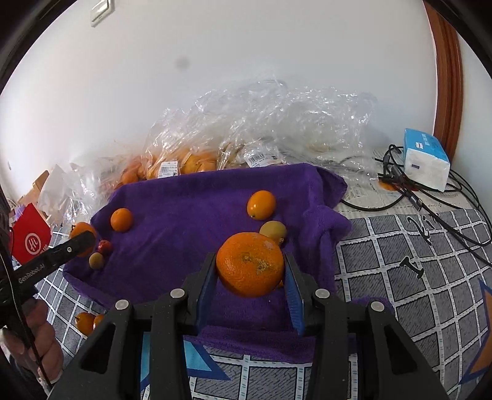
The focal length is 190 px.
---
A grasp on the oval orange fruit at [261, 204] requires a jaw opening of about 32 millimeters.
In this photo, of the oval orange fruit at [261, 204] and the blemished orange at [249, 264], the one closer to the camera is the blemished orange.
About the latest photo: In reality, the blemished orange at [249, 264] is 39 millimeters wide.
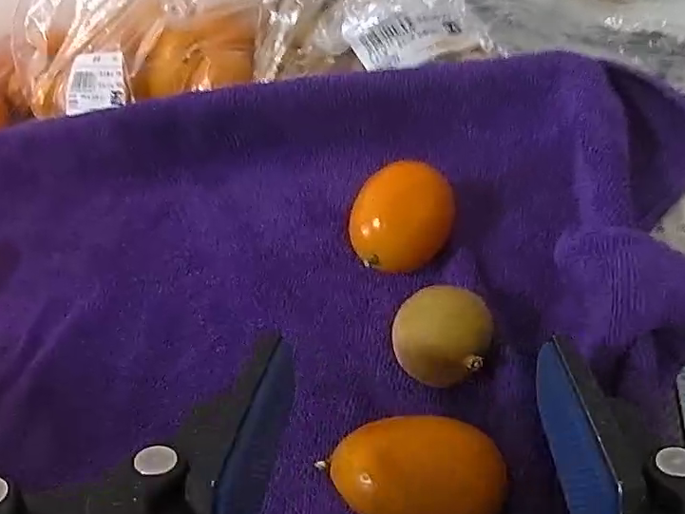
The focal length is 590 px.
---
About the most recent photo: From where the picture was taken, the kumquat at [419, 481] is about 120 millimeters away.
